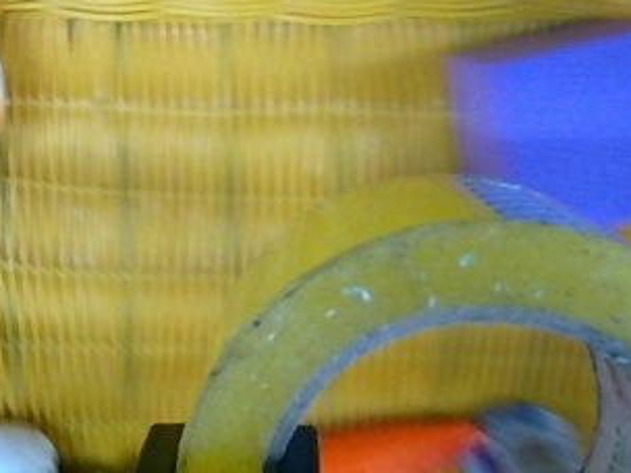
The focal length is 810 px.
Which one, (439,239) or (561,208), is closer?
(439,239)

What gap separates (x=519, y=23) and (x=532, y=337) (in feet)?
0.422

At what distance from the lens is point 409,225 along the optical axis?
13.5cm

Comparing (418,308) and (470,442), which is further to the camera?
(470,442)

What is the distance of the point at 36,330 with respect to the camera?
334 mm

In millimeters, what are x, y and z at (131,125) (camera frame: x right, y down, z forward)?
(-73, -44, 313)

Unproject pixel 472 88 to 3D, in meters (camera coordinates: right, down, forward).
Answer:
(0.053, -0.051, 0.276)

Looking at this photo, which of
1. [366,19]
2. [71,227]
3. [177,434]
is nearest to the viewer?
[177,434]

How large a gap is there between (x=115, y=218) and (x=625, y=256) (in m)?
0.232

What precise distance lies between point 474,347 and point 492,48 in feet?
0.415

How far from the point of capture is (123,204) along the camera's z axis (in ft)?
1.056

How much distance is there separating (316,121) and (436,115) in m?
0.047

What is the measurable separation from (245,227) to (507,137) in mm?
116

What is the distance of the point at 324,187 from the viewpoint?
32.3 cm

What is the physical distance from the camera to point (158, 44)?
0.306 m

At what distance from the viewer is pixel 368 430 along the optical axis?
0.339 meters

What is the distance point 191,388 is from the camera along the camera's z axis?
34.1 centimetres

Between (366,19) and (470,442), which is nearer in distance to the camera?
(366,19)

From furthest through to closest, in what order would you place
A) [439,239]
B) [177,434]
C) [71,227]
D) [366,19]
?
[71,227]
[366,19]
[177,434]
[439,239]

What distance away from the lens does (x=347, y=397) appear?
0.345 metres

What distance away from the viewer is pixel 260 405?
0.451 feet

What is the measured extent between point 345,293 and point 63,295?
8.89 inches

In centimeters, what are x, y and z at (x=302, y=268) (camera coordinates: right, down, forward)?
(-0.3, 0.6, 14.3)
